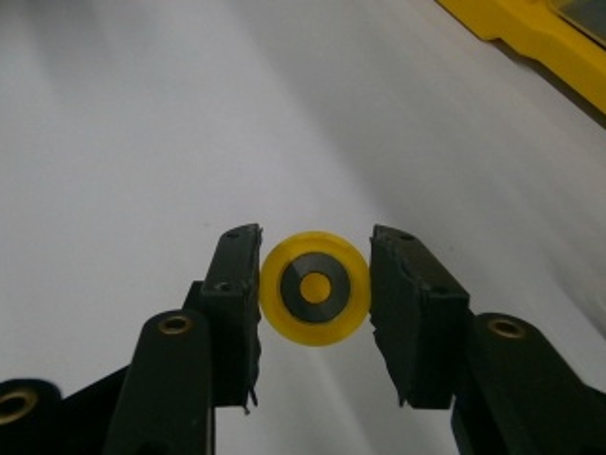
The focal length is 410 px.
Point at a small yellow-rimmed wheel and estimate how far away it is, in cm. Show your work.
Location: (315, 270)
Opposite edges: (315, 232), (315, 344)
Size in pixels = 344 - 232 = 112 px
Physical size ≈ 2.4 cm
Depth = focal length · physical size / size in pixels = 410 · 2.4 / 112 = 8.8 cm
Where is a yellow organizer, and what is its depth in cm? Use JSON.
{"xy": [523, 23], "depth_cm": 19.9}
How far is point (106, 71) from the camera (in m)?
0.241
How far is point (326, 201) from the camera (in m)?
0.186
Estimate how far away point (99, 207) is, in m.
0.195
